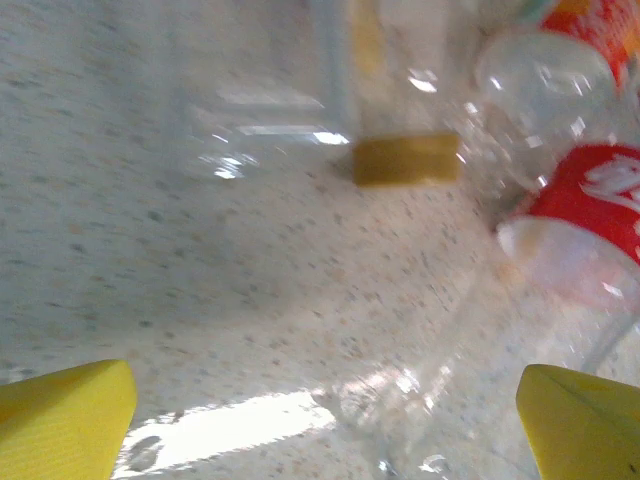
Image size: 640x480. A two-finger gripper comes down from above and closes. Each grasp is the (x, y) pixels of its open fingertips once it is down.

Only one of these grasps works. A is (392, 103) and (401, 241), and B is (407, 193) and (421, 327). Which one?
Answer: A

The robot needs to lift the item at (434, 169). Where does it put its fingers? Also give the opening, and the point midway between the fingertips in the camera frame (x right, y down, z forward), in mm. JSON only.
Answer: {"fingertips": [[380, 124], [385, 221]], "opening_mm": 40, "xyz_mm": [26, -28, 162]}

